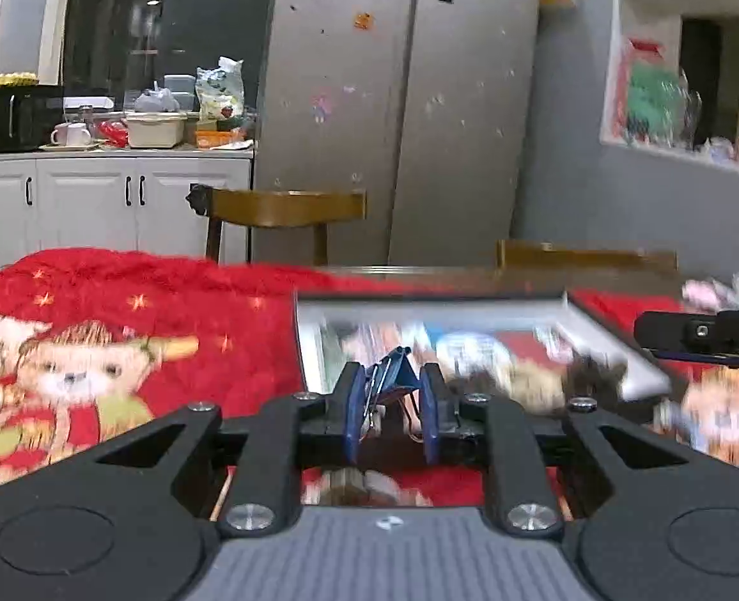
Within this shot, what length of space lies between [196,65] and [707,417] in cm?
230.8

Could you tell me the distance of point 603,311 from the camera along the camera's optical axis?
588 mm

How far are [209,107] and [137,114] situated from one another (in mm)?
329

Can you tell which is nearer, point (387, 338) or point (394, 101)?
point (387, 338)

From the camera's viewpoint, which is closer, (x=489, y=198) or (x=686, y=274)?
(x=686, y=274)

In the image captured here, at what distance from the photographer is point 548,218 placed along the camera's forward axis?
1622 millimetres

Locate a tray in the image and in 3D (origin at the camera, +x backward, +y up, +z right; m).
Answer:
[617,338], at (-0.459, -0.044, 0.261)

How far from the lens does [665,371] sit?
38.7 centimetres

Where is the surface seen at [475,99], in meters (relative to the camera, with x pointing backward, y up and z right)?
(-1.522, 0.690, 0.362)

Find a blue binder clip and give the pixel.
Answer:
(387, 383)

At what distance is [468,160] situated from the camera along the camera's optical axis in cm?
160.2

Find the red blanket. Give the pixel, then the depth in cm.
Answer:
(137, 284), 54.3 cm

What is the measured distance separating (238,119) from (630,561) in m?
2.05

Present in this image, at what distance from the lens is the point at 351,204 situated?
48.10 inches

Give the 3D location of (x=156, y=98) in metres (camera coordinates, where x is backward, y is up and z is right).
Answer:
(-1.651, 0.782, -0.860)

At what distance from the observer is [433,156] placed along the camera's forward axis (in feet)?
5.14

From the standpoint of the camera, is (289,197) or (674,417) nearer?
(674,417)

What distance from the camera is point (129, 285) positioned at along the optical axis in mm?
536

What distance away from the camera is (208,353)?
42.9cm

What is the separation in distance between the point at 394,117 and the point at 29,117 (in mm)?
1472
